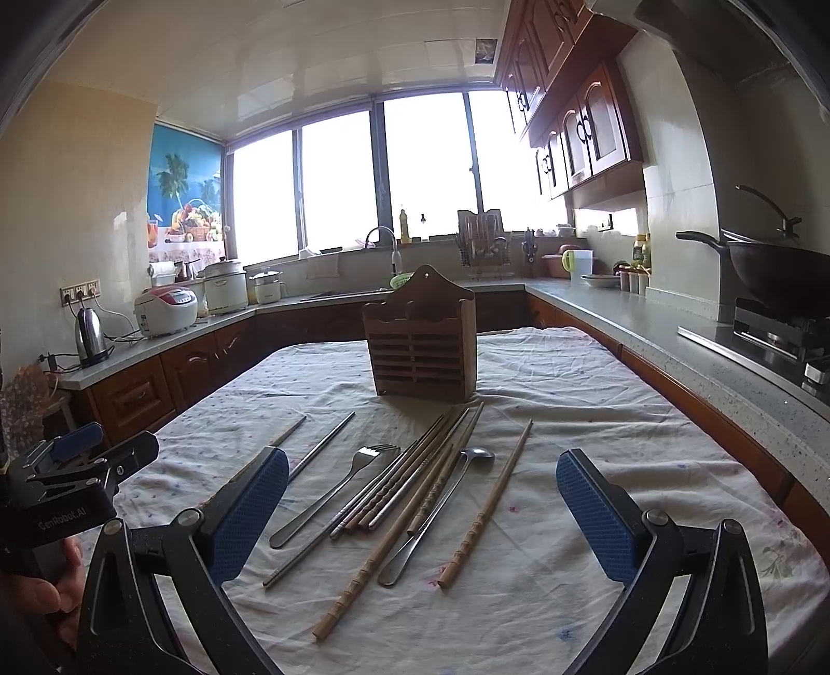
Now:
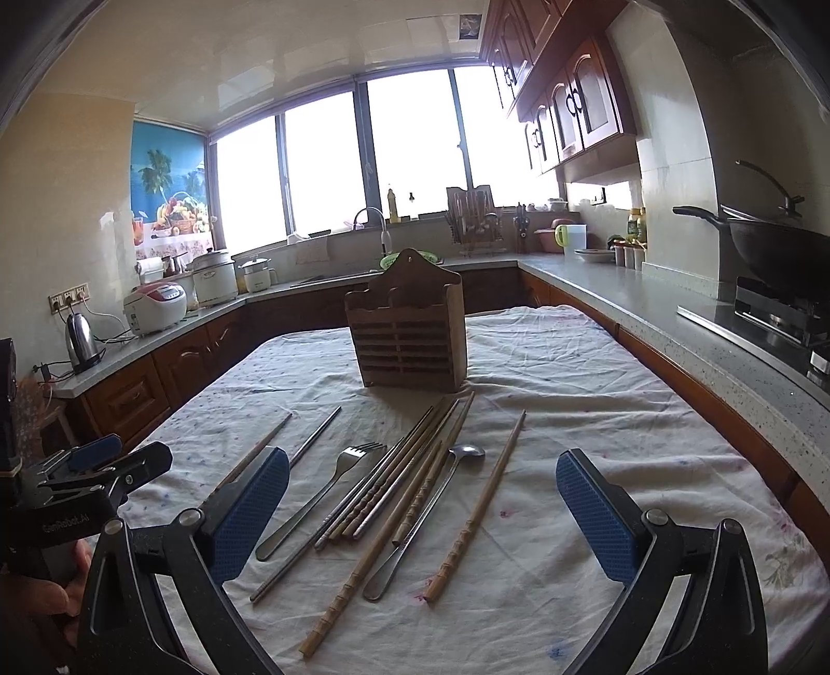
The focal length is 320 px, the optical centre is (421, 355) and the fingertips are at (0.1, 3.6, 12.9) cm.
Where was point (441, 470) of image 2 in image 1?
[453, 470]
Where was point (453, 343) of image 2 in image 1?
[465, 357]
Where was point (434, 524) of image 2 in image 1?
[446, 517]
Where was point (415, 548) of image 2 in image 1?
[429, 538]
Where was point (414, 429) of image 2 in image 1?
[426, 434]
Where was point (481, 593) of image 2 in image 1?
[492, 579]
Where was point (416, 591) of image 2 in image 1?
[429, 577]
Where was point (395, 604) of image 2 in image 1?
[408, 589]
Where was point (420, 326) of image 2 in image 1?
[434, 338]
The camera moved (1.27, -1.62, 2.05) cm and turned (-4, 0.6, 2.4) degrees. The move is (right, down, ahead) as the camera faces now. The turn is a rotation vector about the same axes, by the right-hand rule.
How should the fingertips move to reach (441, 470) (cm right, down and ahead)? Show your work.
In image 1: (453, 470)
Lens distortion: small
Without the rotation = (453, 470) rotated by (4, -0.6, -2.4) degrees = (453, 444)
Parallax in y = 444 - 470 = -26 px
Pixels from centre = 444 - 355 = 89 px
Depth = (focal length * move down - pixels from centre * move ahead) / parallax = (320 * (-1.62) - 89 * 2.05) / (-26) = (-518.4 - 182.45) / (-26) = -700.85 / (-26) = 27.0 cm
Right of the camera ≈ 1.7 cm
Down from the camera ≈ 10.2 cm
Offset = (right, down, depth) - fingertips = (1.7, 10.2, 27.0) - (0.1, 3.6, 12.9) = (1.6, 6.6, 14.1) cm
Between the fingers? no
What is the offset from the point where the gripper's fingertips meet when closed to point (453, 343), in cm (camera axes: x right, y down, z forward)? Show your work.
In image 1: (465, 357)
Lens distortion: too large to triangulate
Depth ≈ 38.5 cm
Right of the camera ≈ 3.9 cm
Down from the camera ≈ -1.3 cm
Offset = (right, down, depth) - fingertips = (3.9, -1.3, 38.5) - (0.1, 3.6, 12.9) = (3.8, -4.9, 25.6) cm
Between the fingers? no
